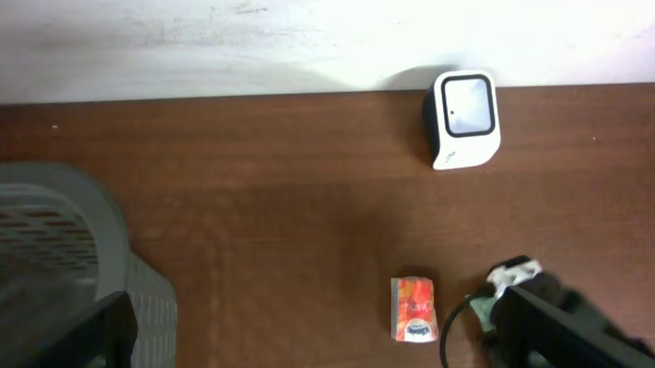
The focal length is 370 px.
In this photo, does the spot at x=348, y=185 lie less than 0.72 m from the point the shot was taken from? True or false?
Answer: True.
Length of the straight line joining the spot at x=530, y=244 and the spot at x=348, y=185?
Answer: Straight line: 0.278 m.
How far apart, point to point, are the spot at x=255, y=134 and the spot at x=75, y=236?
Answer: Around 0.295 m, point to point.
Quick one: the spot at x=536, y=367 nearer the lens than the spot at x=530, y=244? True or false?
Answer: True.
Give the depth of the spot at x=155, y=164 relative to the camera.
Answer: Close to 0.535 m.
